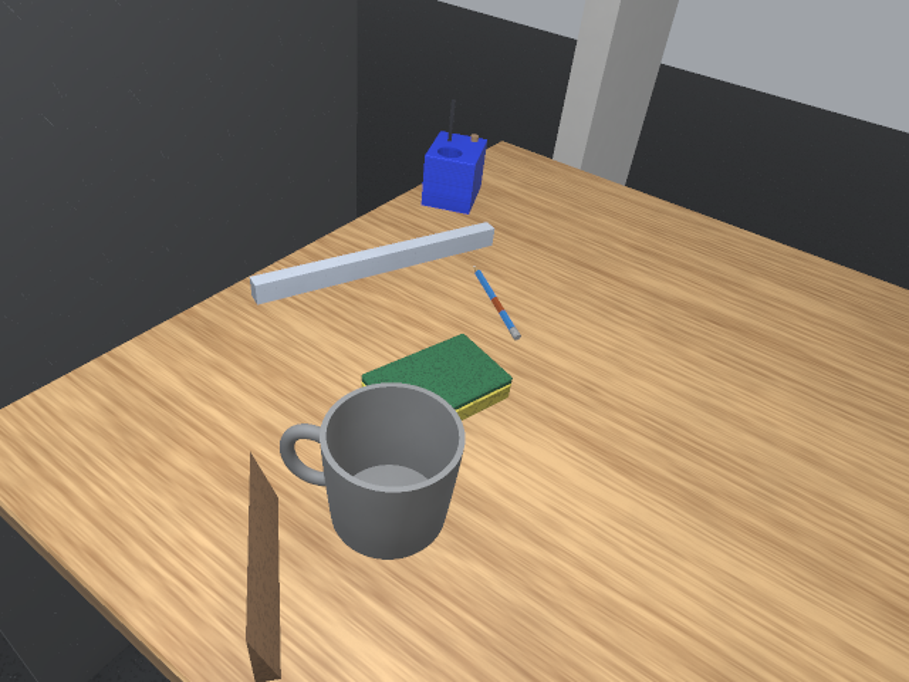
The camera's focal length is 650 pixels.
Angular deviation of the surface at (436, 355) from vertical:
90°
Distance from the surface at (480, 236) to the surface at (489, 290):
9.2 cm
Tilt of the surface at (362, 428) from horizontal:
86°
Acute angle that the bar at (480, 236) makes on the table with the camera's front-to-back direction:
53°
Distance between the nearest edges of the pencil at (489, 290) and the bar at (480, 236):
3.2 cm
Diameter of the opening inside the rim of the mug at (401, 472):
8.3 cm
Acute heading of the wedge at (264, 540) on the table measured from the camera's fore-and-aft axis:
17°
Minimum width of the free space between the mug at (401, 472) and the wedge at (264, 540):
1.5 cm
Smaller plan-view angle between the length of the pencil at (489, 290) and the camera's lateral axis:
72°
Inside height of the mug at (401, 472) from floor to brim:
7.7 cm
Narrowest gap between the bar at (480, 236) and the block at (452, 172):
5.7 cm
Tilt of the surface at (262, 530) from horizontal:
75°
